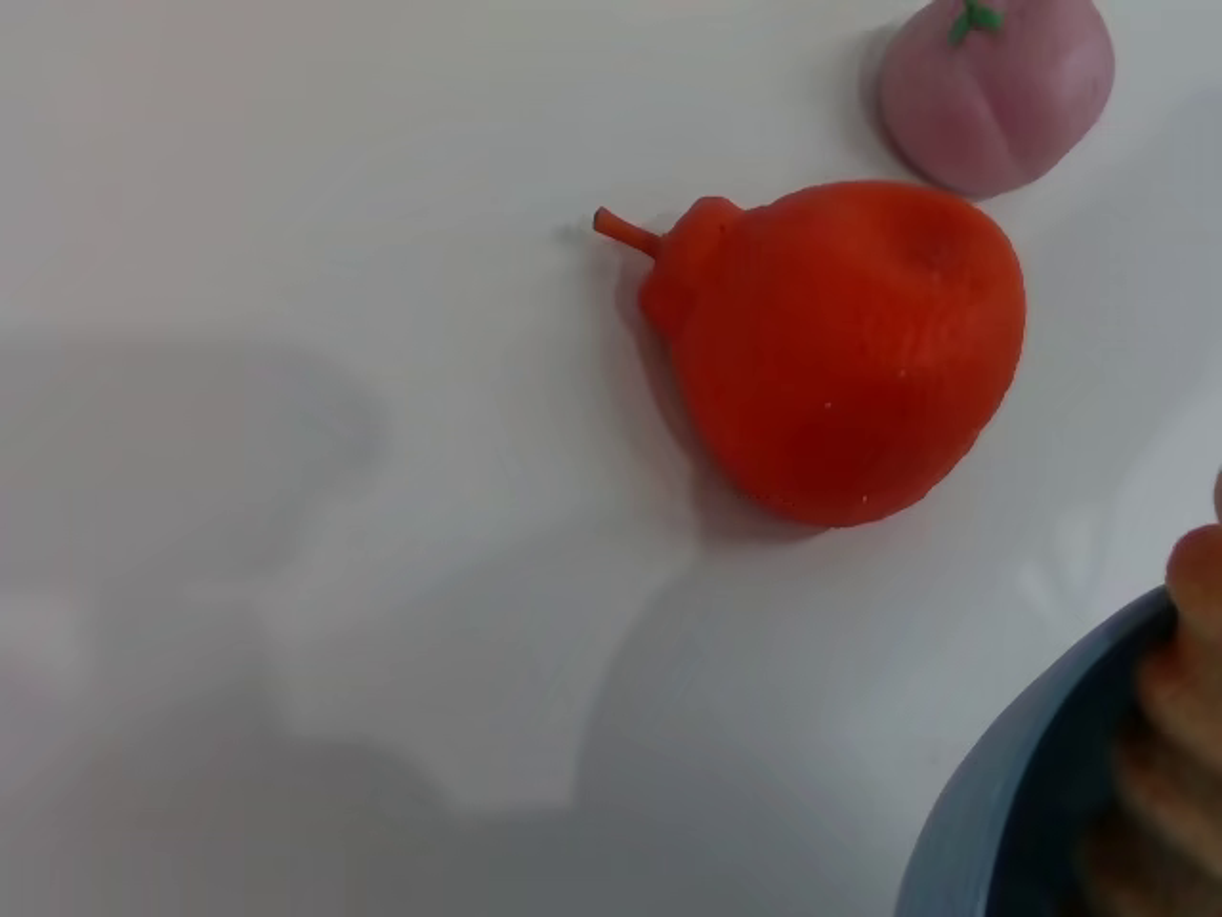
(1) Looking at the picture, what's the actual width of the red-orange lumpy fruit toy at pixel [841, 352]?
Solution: about 8.1cm
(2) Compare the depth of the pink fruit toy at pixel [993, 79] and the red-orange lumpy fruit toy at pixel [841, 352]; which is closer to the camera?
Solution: the red-orange lumpy fruit toy
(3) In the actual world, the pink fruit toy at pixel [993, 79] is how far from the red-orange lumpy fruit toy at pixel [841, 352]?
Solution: about 13.0cm
